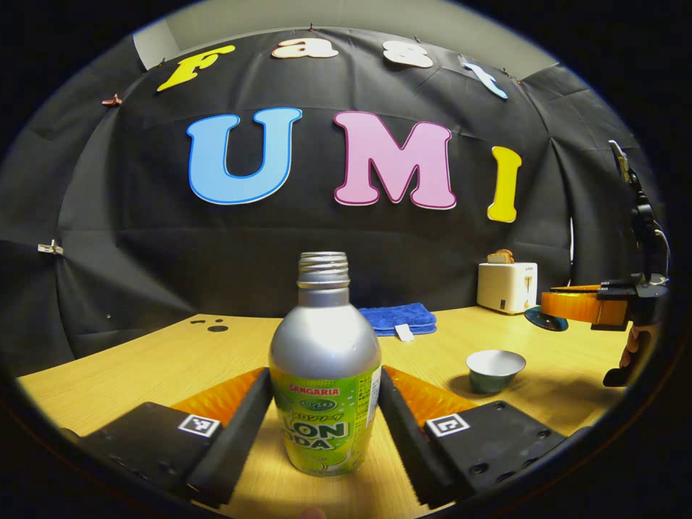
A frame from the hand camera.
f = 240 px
Out of point (215, 334) and point (299, 437), closest to the camera is point (299, 437).
Point (378, 383) sits 10.8 centimetres from the camera.
The nearer to the camera, of point (292, 370) and point (378, 237), is point (292, 370).
From the viewpoint of this photo, point (404, 291) is 55.8 centimetres away.
